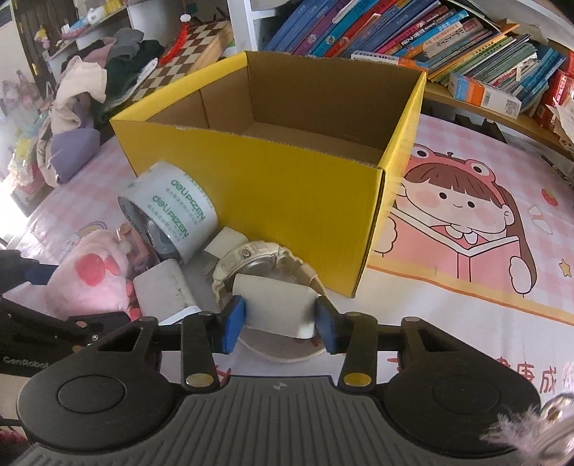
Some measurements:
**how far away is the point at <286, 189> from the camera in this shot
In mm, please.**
About 145 mm from the camera.

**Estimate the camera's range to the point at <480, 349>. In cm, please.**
Its depth is about 15.0 cm.

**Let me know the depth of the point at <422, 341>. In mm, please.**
About 74 mm.

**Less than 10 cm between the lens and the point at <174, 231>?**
No

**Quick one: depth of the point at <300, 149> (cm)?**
Somewhere near 12.0 cm.

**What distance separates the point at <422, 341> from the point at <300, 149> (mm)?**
They're about 96 mm apart.

